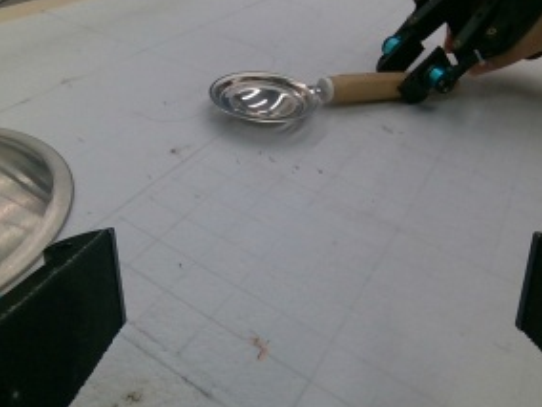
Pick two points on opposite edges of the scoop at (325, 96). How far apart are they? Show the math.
Physical size ≈ 14.4 cm
Opposite edges: (210, 96), (399, 96)
Size in the image = 399 - 210 = 189 px
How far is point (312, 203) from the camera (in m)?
0.229
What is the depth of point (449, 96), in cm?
33.8
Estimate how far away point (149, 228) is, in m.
0.205
